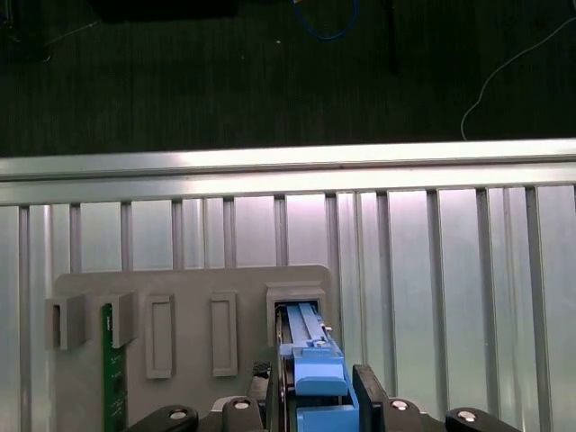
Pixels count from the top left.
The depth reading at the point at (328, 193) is 28 centimetres.
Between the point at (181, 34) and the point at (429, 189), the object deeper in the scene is the point at (181, 34).
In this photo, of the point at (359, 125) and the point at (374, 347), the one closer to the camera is the point at (374, 347).
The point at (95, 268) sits 27 centimetres from the camera.
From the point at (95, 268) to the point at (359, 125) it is 98 centimetres.
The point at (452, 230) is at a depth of 28 centimetres.
